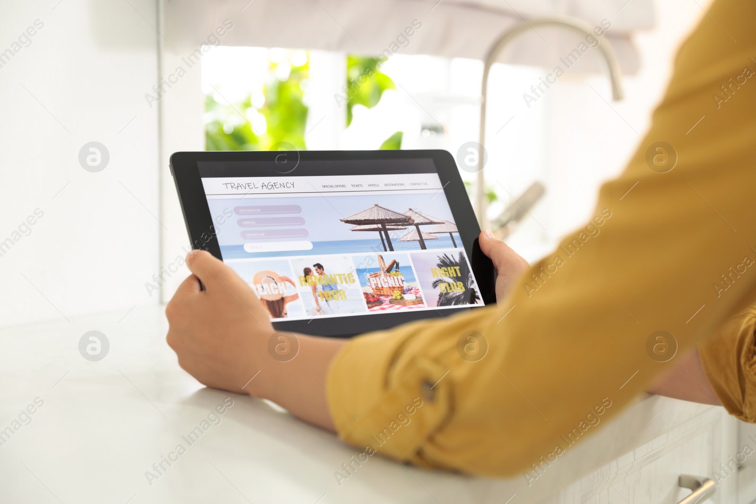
Operator: The point at 117,243 or the tablet located at 340,234, which one's closer?
Robot: The tablet located at 340,234.
Operator: From the viewpoint of this shot, is the point at 678,226 under 99 centimeters away? Yes or no?
Robot: Yes.
Operator: At what distance from the camera does the point at 426,162 appear?
Robot: 75.3 centimeters.
Operator: Estimate depth: the point at 596,229.
Robot: 43.2 centimeters.
Operator: The point at 596,229 and the tablet located at 340,234: distance?
Robot: 29.4 centimeters.
Operator: Could you work out the distance between the point at 426,162 and the point at 117,243?
Robot: 40.0 centimeters.
